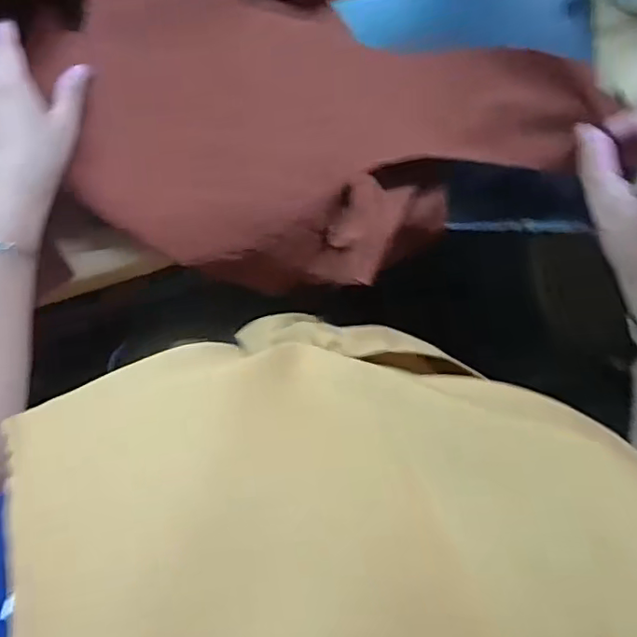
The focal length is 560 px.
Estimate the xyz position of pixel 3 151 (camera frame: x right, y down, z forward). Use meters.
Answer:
(-0.210, -0.112, 0.329)

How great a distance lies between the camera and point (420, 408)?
0.238 metres

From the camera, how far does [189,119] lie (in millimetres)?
399

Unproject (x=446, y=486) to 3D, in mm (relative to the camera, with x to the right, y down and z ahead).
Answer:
(40, 55, 209)

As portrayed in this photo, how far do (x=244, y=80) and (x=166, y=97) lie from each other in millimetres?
61

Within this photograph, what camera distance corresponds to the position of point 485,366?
0.849 meters

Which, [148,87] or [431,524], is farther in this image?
[148,87]

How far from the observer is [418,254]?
82.5 centimetres

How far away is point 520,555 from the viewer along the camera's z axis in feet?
0.625

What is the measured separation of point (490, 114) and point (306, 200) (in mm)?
142

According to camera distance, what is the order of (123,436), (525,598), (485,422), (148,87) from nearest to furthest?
(525,598) < (123,436) < (485,422) < (148,87)

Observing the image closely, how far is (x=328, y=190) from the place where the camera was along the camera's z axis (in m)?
0.409

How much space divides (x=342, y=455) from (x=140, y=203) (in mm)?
262

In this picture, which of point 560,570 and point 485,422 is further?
point 485,422

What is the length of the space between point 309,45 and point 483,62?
0.125 metres

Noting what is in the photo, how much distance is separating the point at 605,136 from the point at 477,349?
469mm

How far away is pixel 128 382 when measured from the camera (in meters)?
0.233

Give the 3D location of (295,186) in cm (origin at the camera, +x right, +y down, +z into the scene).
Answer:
(-2.1, -10.0, 40.9)

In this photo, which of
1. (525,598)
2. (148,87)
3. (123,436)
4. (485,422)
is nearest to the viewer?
(525,598)

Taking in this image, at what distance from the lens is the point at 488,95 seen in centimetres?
41.3

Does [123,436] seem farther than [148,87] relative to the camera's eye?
No

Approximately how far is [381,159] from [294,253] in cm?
9.4

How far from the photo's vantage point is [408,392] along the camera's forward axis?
24.6 centimetres
